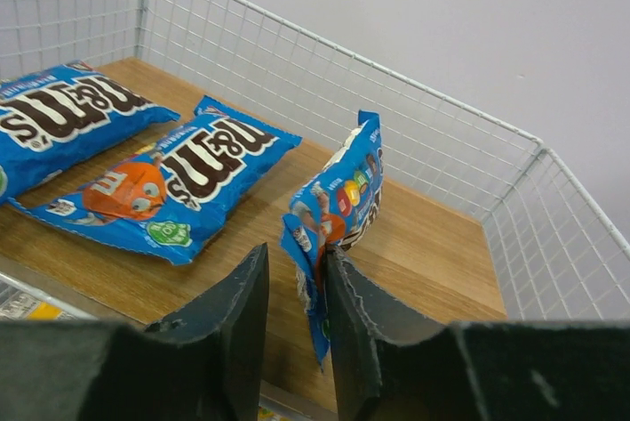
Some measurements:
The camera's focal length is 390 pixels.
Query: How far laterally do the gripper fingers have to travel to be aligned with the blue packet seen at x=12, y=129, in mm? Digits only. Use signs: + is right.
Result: -105
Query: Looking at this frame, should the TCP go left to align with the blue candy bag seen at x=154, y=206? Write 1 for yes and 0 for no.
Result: 1
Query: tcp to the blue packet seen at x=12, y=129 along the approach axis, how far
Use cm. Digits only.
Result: 3.0
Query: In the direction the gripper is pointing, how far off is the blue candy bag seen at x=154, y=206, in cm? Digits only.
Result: 1.1
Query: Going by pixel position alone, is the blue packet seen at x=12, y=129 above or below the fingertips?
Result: above
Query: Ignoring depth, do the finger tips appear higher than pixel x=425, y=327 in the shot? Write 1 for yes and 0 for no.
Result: 1
